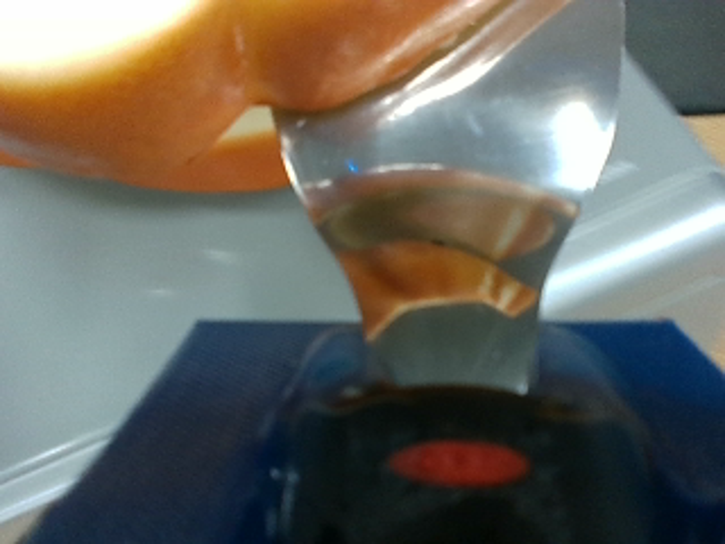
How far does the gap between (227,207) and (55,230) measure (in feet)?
0.17

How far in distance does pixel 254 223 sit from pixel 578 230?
9.7cm

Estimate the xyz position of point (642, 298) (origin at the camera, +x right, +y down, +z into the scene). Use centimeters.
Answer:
(8.2, 0.8, 21.4)

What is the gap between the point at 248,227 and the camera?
0.21 meters

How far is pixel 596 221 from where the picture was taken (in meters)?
0.21

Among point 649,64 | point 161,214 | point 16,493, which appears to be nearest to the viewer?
point 16,493

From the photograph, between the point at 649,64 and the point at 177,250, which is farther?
the point at 649,64

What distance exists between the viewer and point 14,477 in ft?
0.59

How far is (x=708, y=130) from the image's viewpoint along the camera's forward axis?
496 millimetres

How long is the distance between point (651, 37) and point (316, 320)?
45.7 centimetres

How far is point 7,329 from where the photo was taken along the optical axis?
19.6 centimetres

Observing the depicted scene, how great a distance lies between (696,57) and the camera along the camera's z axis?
0.53 metres

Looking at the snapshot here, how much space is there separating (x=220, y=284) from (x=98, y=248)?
39mm

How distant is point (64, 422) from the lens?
0.18 m

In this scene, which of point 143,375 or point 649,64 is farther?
point 649,64

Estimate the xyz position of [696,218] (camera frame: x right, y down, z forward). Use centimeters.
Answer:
(9.6, -1.6, 20.8)

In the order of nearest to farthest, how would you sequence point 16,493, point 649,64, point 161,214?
point 16,493, point 161,214, point 649,64

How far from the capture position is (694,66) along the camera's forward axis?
52.4 cm

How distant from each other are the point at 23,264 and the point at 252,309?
7.0 centimetres

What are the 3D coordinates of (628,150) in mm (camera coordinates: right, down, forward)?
(80, -38, 218)

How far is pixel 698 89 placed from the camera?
514 millimetres

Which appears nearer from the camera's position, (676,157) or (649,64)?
(676,157)
